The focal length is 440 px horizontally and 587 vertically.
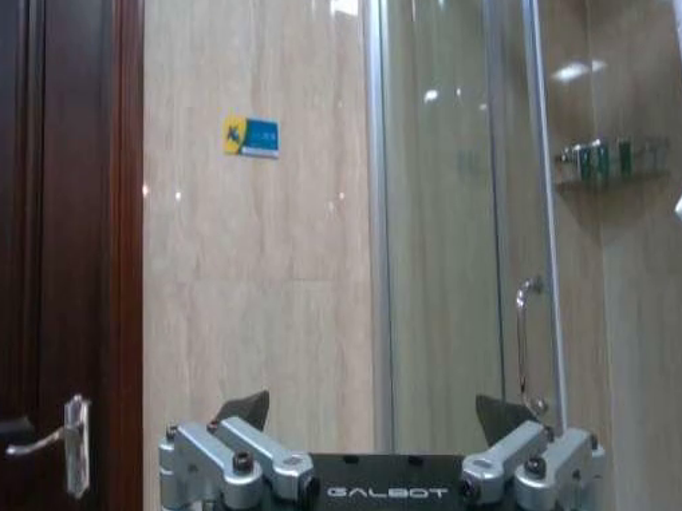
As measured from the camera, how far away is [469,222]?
782 millimetres

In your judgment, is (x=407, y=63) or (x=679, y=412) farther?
(x=679, y=412)

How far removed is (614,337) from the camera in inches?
53.65

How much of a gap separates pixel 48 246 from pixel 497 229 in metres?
0.841

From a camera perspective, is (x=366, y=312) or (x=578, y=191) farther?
(x=578, y=191)

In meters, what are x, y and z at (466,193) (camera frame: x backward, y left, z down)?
(-0.794, -0.228, -0.085)

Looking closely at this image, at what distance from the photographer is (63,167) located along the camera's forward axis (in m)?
0.877

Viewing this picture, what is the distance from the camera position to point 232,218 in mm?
924

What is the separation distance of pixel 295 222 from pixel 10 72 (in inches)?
23.11

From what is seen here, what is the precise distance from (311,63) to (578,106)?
0.914 metres

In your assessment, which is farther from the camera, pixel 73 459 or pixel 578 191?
pixel 578 191

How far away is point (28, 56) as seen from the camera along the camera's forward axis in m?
0.867

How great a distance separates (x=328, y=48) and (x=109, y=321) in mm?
653

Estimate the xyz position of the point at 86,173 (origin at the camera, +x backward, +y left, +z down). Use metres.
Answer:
(-0.890, 0.513, -0.124)

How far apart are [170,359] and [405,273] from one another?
1.692 ft

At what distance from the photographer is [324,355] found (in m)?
0.984

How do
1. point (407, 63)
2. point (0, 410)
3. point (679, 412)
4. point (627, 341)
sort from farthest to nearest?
point (627, 341)
point (679, 412)
point (407, 63)
point (0, 410)

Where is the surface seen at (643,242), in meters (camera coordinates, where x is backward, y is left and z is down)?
(-1.283, -0.902, -0.029)

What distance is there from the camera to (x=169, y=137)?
2.917 ft

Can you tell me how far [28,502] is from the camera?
2.740 feet

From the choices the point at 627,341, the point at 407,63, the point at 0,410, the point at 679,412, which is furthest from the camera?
the point at 627,341

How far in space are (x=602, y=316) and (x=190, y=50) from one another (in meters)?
1.321

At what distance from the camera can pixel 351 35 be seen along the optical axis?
42.15 inches
